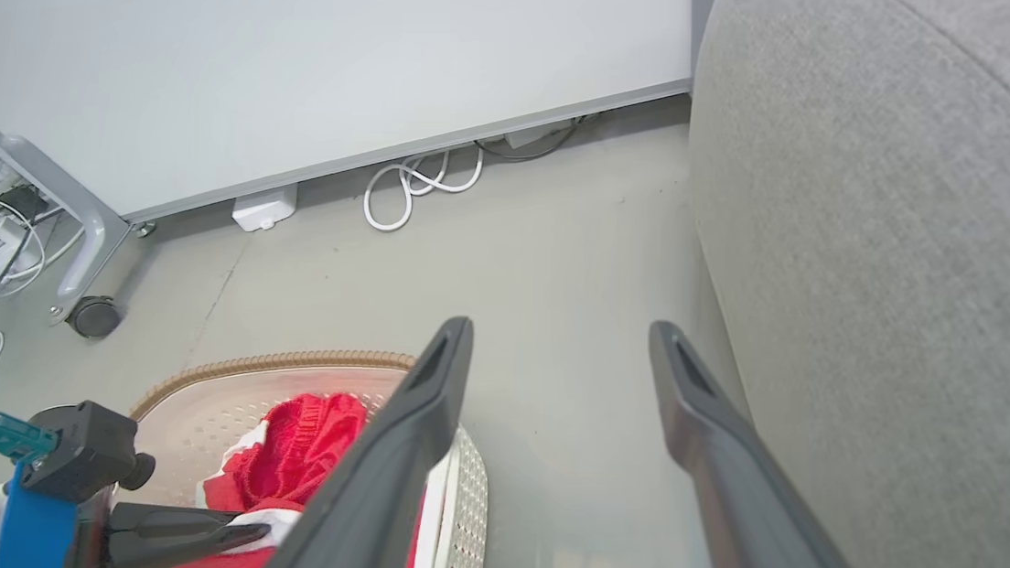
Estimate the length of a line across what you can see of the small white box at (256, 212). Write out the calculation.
Physical size ≈ 10.4 cm
Endpoints: (232, 218), (297, 202)
Size in the image = √((297 - 232)² + (218 - 202)²) = 67 px
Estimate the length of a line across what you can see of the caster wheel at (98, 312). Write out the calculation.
Physical size ≈ 6.7 cm
Endpoints: (78, 333), (113, 298)
Size in the image = √((113 - 78)² + (333 - 298)²) = 49 px
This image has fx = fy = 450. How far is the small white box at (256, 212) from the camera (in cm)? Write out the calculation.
Depth = focal length × physical size / size in the image = 450 × 10.4 / 67 = 69.9 cm
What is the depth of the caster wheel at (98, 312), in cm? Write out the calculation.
Depth = focal length × physical size / size in the image = 450 × 6.7 / 49 = 61.5 cm
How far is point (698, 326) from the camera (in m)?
0.475
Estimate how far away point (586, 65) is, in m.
0.583
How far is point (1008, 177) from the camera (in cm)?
10.8
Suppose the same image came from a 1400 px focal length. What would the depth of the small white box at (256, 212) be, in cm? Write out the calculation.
Depth = focal length × physical size / size in the image = 1400 × 10.4 / 67 = 217.3 cm
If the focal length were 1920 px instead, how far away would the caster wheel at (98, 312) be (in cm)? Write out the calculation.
Depth = focal length × physical size / size in the image = 1920 × 6.7 / 49 = 262.5 cm
